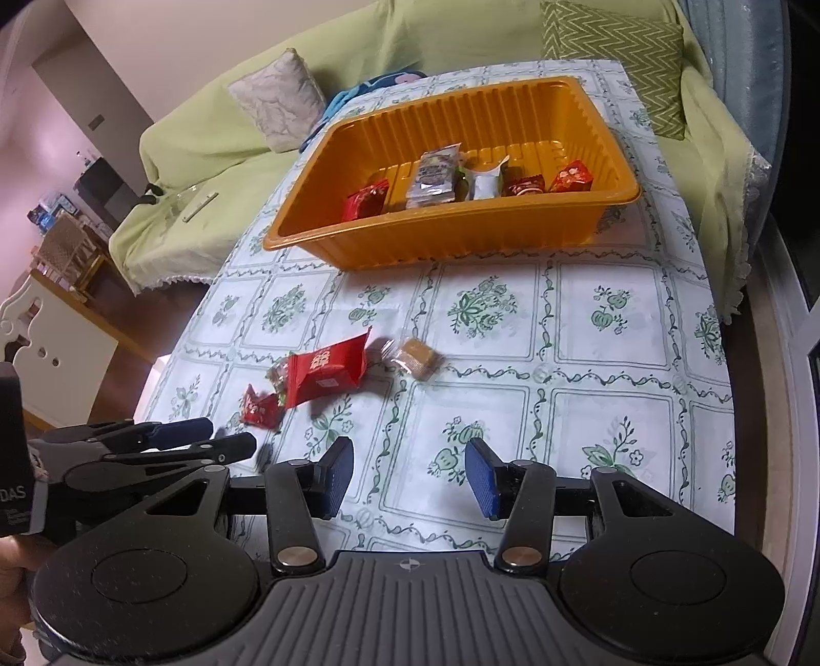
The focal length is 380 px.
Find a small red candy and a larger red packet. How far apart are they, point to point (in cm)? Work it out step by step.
Small red candy: pixel (573, 179), depth ≈ 25.4 cm
Larger red packet: pixel (334, 368), depth ≈ 23.8 cm
Offset in the image plane ≈ 22.6 cm
Depth offset = 25.4 - 23.8 = 1.6 cm
Total distance = sqrt(offset in the image plane^2 + depth offset^2) = sqrt(22.6^2 + 1.6^2) = 22.7 cm
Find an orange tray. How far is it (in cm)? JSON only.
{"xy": [545, 123], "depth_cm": 32.1}
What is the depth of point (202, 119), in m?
1.48
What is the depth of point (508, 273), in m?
0.27
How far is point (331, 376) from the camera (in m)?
0.24
